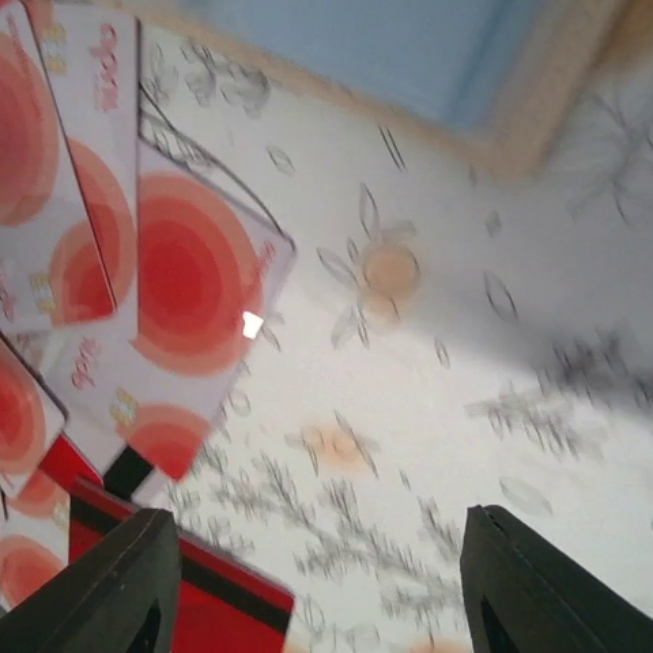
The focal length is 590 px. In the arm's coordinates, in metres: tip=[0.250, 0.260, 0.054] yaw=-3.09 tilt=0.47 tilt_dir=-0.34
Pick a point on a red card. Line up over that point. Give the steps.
Red card: pixel (234, 608)
Where the gripper would land: (416, 427)
Error right in the picture ~ -0.057 m
Error up in the picture ~ -0.073 m
Picture right, in the arm's axes = (cos(yaw), sin(yaw)) = (cos(-3.09), sin(-3.09)) = (-0.999, -0.052)
Picture up, in the arm's axes = (-sin(yaw), cos(yaw)) = (0.052, -0.999)
Move = error right * picture right + error up * picture up = -0.057 * (-0.999, -0.052) + (-0.073) * (0.052, -0.999) = (0.053, 0.076) m
Target = tip + move = (0.250, 0.260) + (0.053, 0.076) = (0.303, 0.336) m
Distance to move = sqrt(0.053**2 + 0.076**2) = 0.093 m
Lined up before moving (within 0.02 m)? 0.093 >= 0.02, so no
